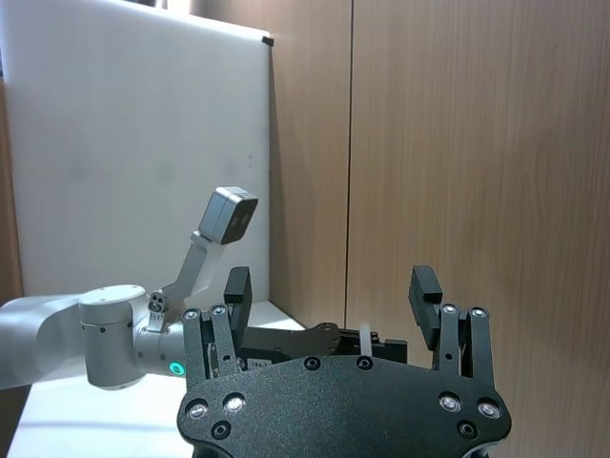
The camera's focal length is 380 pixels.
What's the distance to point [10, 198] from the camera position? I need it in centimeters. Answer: 69.7
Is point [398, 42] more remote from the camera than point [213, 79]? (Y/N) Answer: N
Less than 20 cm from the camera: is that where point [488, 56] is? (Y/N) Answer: N
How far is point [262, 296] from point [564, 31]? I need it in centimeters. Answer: 83.8
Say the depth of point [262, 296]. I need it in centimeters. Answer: 100.6
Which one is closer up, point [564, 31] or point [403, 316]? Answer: point [564, 31]
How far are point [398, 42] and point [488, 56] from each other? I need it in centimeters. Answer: 15.1
